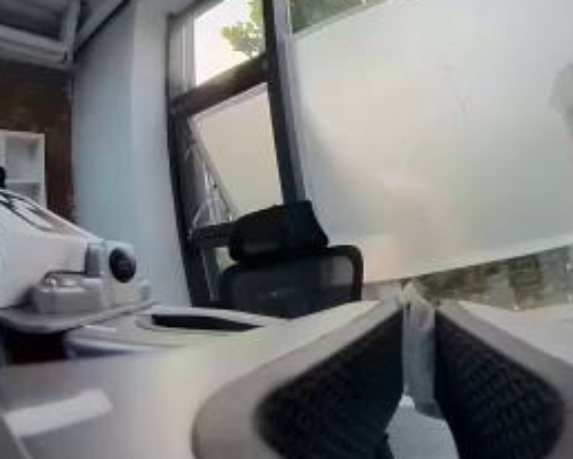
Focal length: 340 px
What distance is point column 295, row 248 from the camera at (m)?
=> 1.147
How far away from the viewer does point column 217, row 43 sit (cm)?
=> 199.6
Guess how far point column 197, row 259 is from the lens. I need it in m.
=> 2.179
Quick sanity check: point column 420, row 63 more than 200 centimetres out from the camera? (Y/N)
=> N.
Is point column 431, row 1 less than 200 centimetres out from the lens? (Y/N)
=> Y.
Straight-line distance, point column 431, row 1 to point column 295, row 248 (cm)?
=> 112.5
